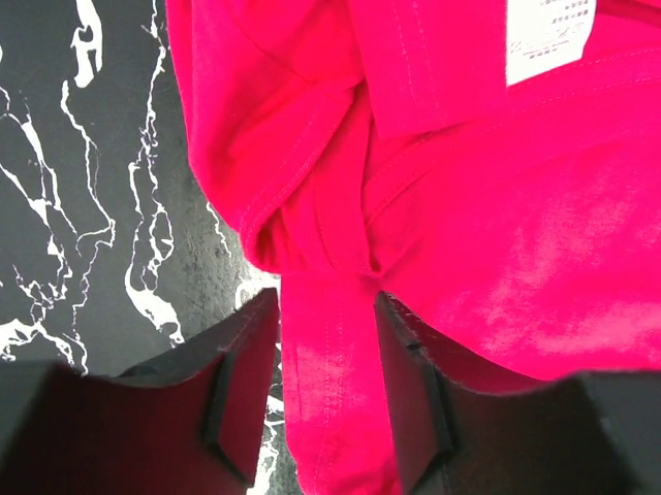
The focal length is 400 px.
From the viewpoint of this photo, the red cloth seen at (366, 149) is 0.15 meters away.
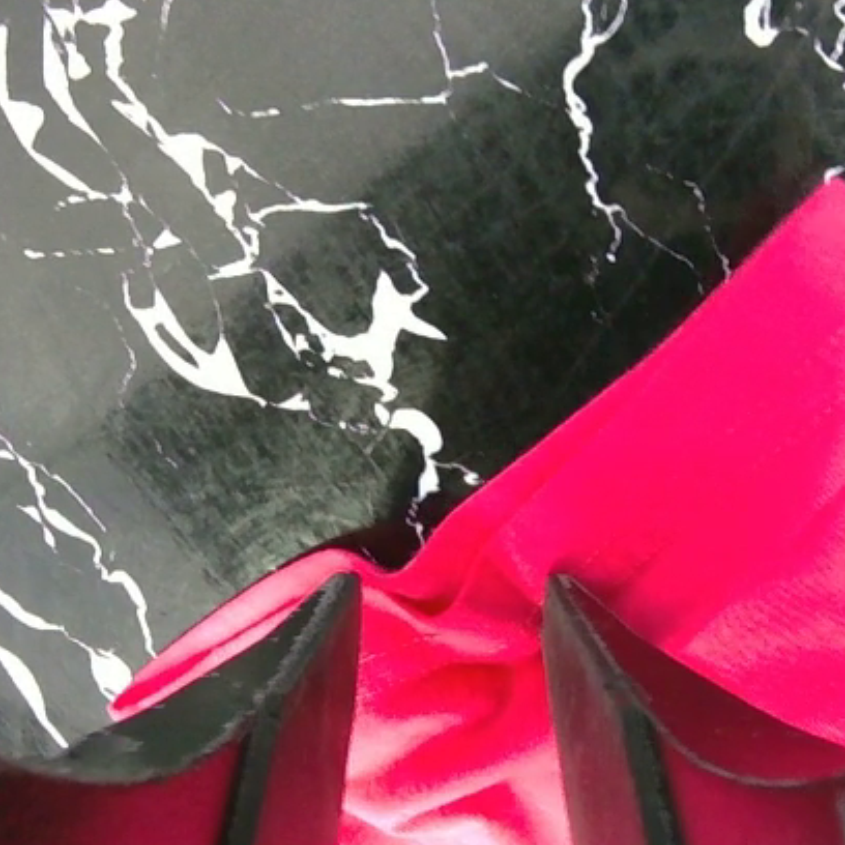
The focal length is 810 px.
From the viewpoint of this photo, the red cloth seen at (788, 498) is 0.13 meters away.
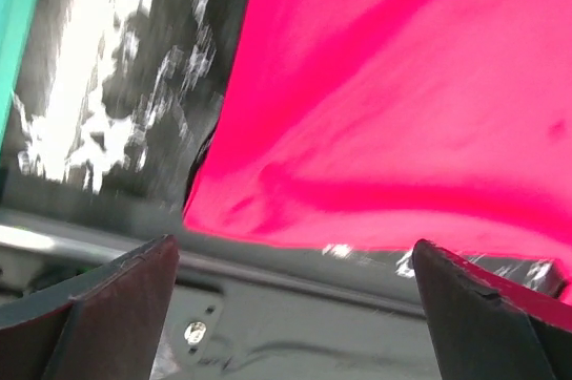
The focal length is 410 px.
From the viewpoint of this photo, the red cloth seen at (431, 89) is 0.29 meters away.
